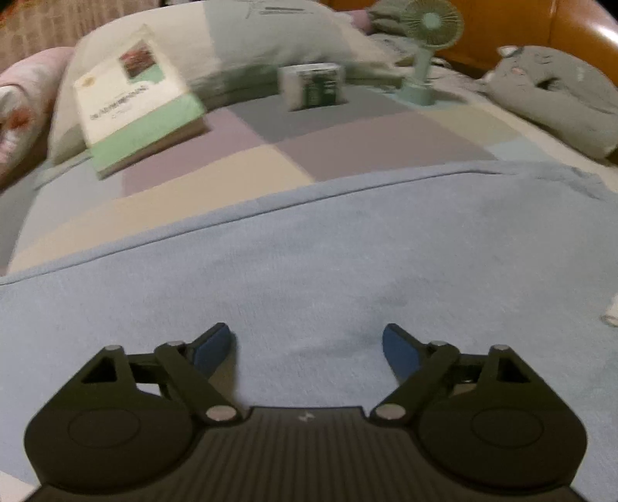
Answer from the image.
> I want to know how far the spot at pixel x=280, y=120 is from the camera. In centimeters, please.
Around 35.0 centimeters.
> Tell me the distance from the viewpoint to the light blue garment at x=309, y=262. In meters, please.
Around 0.189 meters.
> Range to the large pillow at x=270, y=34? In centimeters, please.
Around 37.8 centimeters.
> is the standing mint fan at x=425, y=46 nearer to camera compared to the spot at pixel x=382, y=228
No.
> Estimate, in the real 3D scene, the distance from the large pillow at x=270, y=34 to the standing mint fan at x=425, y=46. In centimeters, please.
Around 26.3 centimeters.
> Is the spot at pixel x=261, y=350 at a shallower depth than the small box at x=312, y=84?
Yes.
